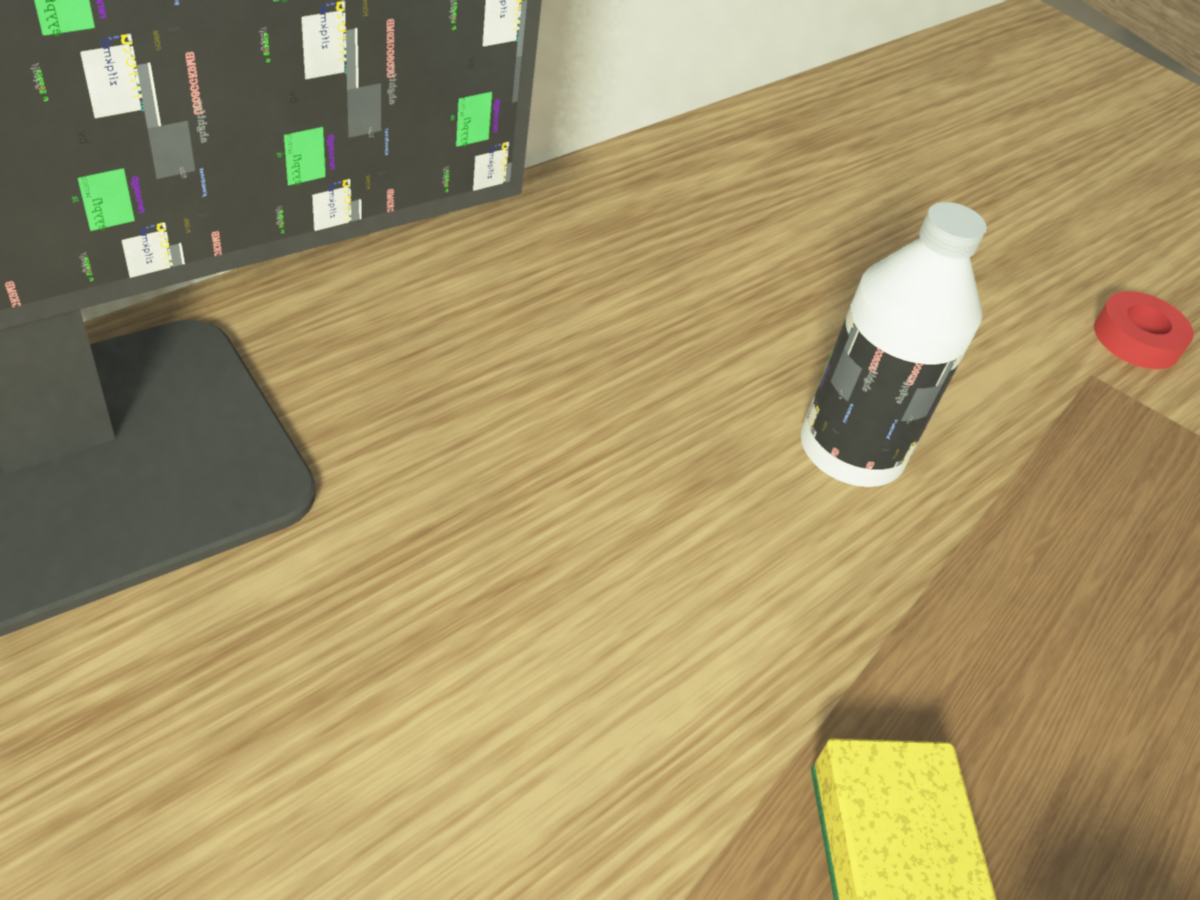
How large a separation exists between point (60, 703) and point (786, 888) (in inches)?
13.21

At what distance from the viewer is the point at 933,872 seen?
0.467m

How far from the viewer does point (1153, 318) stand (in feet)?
2.611

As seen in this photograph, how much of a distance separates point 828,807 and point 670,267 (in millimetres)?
405

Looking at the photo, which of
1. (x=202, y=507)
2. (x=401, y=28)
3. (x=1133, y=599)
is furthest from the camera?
(x=1133, y=599)

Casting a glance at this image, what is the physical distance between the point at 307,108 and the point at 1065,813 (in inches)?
19.28

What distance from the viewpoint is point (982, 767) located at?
54.0cm

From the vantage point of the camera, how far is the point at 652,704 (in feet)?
1.767

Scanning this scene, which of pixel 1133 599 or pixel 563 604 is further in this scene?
pixel 1133 599

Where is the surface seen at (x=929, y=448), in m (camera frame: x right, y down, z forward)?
(0.206, -0.001, 0.688)

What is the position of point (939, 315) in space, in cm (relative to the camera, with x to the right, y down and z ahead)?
(17.6, -7.0, 56.8)

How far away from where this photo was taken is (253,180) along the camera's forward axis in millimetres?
516

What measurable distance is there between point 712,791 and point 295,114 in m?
0.368

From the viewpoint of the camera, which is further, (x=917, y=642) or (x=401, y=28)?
(x=917, y=642)

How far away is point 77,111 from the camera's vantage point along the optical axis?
0.447 m

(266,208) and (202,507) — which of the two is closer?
(266,208)

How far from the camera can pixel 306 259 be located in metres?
0.726

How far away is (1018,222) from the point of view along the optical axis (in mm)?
878

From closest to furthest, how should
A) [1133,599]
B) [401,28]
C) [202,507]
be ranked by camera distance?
[401,28] → [202,507] → [1133,599]

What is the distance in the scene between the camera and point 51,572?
529mm

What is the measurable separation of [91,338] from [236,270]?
0.333 feet

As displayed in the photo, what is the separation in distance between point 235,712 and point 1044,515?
47.0cm

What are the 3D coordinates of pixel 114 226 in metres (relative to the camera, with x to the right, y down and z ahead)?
(-0.217, -0.100, 0.492)
